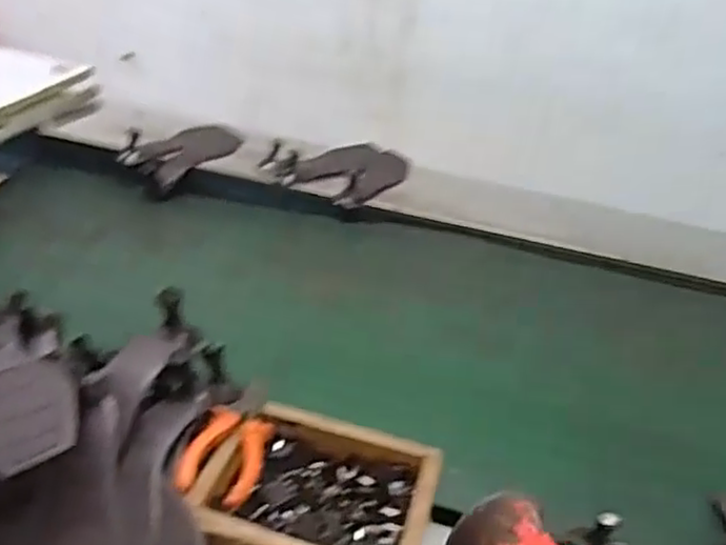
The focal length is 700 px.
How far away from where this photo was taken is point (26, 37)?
7.299ft

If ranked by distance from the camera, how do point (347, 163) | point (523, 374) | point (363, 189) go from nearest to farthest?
point (523, 374) < point (363, 189) < point (347, 163)

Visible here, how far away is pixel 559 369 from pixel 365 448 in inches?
11.93

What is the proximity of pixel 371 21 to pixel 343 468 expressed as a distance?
5.377ft

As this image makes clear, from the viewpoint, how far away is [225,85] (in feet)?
7.371

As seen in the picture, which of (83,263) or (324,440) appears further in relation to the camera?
(83,263)

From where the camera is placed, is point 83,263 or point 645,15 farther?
point 645,15

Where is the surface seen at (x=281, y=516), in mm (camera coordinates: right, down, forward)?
(-66, 198, 573)

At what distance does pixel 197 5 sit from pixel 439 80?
3.265 ft

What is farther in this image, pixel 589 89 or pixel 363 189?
pixel 589 89

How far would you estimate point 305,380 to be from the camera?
31.87 inches

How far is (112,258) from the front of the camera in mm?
1020

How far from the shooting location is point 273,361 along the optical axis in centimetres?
83.4

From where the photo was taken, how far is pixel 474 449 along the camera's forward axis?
0.751m

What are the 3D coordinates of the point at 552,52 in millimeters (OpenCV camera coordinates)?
(692, -803, 2567)

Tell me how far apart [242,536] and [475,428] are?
1.083ft

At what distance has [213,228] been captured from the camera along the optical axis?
111.6 centimetres

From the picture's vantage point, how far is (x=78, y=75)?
1.477 meters

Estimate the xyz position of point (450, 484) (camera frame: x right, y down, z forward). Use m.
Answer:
(0.089, 0.215, 0.713)

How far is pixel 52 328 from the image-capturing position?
609 mm

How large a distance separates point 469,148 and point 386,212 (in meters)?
1.735

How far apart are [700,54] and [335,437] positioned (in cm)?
220.2

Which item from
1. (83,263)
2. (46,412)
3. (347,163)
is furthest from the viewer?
(347,163)
